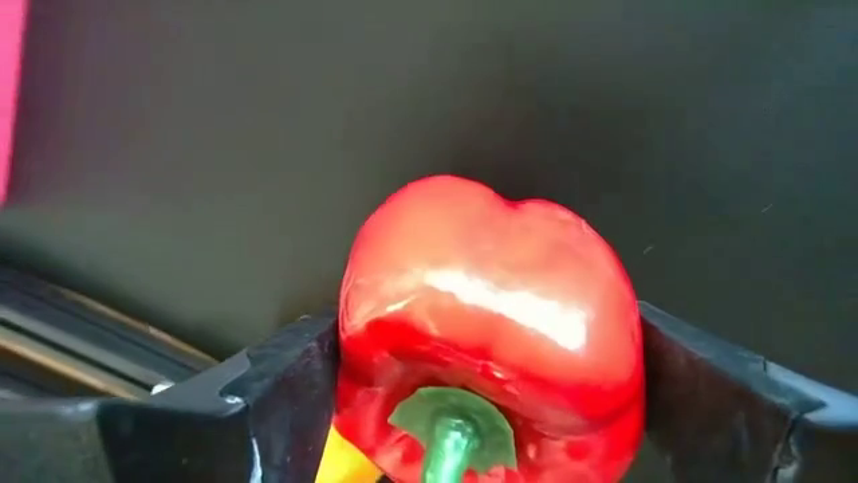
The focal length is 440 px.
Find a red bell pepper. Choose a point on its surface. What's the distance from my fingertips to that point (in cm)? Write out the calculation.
Where the fingertips would meet: at (473, 322), depth ≈ 11.0 cm
Red bell pepper: at (489, 337), depth ≈ 7.6 cm
Forward = object depth - fingertip depth = 7.6 - 11.0 = -3.4 cm
Right of the fingertips ≈ 0.0 cm
Down from the fingertips ≈ -0.3 cm
Straight-line distance = √(forward² + right² + down²) = √((-3.4)² + 0.0² + (-0.3)²) = 3.4 cm
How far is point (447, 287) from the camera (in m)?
0.078
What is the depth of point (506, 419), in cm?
8.4
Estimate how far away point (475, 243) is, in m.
0.084
